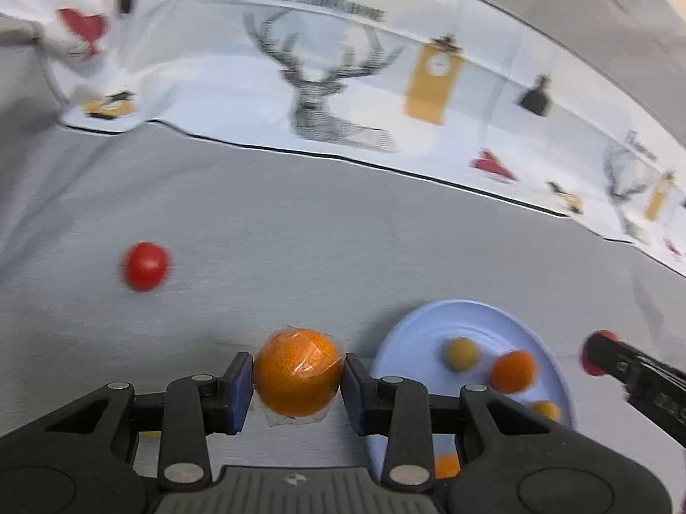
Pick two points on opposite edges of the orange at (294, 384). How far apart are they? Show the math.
True size ≈ 3.5 cm
Edge pixels: (289, 417), (304, 329)
Size in pixels = √((304 - 289)² + (417 - 329)²) = 89 px
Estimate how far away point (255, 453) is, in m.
0.212
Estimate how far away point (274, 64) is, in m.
0.428
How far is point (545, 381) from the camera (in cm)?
27.9
